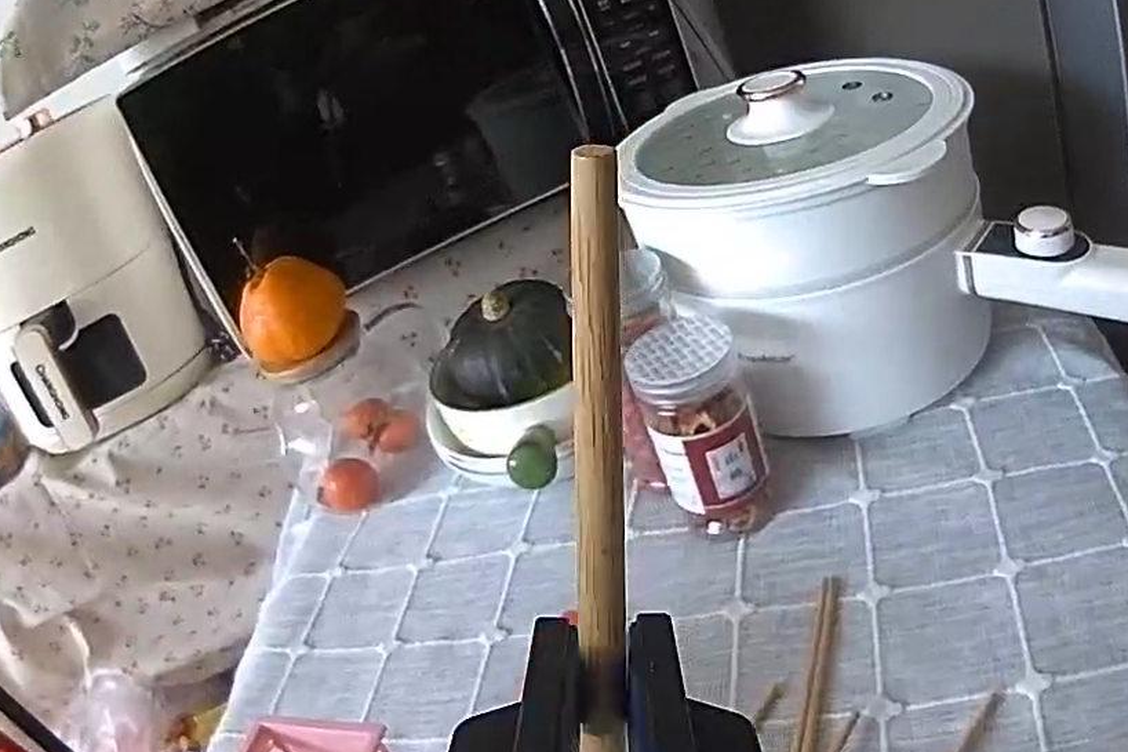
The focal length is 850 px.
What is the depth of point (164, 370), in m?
0.70
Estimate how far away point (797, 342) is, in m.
0.46
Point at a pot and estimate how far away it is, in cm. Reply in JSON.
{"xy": [819, 203], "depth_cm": 40.3}
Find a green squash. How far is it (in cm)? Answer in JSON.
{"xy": [505, 353], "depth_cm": 54.9}
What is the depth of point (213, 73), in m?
0.55
